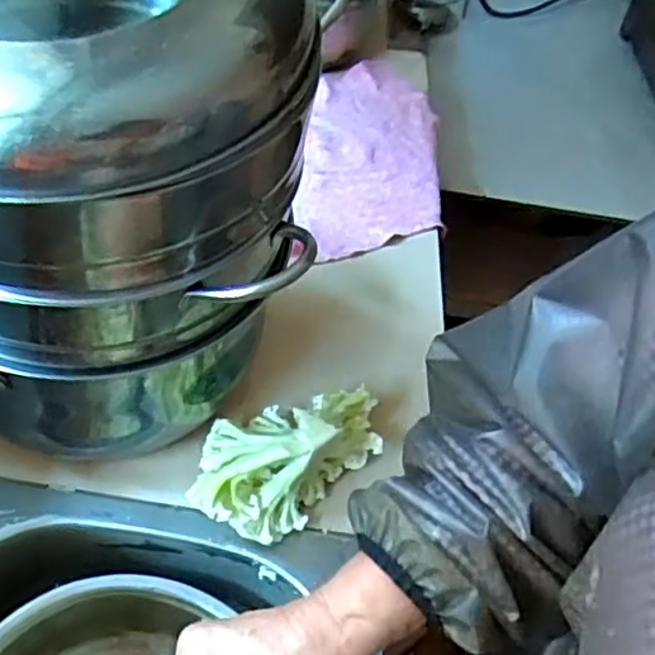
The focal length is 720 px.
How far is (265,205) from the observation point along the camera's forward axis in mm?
429

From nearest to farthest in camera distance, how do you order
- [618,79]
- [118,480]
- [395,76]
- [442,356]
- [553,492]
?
[553,492] → [442,356] → [118,480] → [395,76] → [618,79]

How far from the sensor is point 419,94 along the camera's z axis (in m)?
0.881

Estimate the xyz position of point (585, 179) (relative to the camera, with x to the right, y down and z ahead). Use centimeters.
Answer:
(32.6, -19.3, 104.8)

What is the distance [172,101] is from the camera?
12.90 inches

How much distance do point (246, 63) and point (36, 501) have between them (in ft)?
1.162

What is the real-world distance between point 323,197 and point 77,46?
0.468 m

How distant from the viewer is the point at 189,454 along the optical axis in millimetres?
545

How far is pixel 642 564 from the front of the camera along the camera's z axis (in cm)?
30.6

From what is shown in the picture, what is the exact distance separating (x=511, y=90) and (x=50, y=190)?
0.944 m

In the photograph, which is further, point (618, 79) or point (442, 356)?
point (618, 79)

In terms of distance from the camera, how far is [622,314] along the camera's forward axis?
1.196ft

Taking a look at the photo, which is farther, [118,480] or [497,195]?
[497,195]

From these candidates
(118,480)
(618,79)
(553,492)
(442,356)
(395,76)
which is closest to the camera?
(553,492)

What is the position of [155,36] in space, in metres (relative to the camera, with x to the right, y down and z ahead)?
(-0.081, -0.132, 0.323)

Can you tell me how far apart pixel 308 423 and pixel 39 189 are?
26.0 cm

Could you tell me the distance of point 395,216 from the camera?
30.40 inches

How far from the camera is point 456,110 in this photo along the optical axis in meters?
1.070

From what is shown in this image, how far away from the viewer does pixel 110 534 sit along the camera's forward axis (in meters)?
0.518

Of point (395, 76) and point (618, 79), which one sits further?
point (618, 79)

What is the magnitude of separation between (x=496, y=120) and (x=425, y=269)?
0.438 metres

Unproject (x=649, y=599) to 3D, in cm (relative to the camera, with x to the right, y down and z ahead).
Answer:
(11.9, 10.6, 29.9)

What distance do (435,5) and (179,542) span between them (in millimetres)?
911
